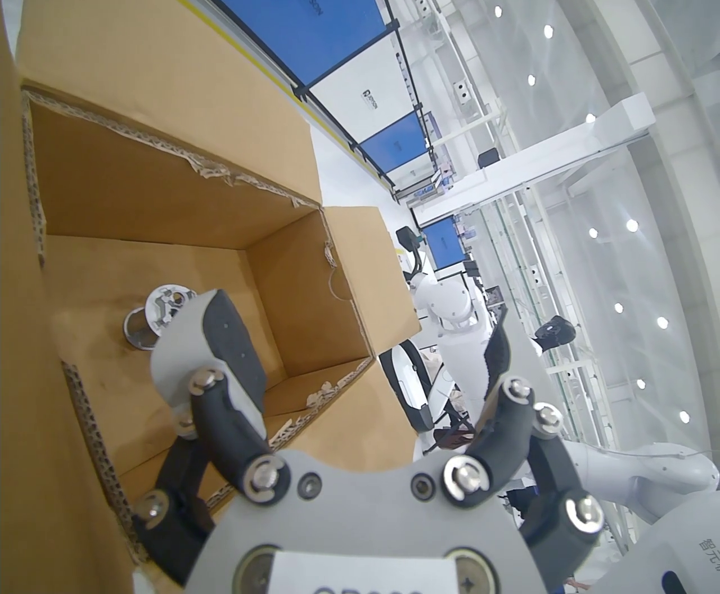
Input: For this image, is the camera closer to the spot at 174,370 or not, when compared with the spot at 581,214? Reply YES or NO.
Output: YES
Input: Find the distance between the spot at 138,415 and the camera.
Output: around 0.24 meters
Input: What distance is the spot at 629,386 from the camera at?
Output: around 5.42 meters
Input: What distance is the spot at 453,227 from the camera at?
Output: around 5.97 meters
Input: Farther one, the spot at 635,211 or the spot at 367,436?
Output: the spot at 635,211
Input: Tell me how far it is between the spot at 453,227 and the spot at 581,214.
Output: around 2.56 meters
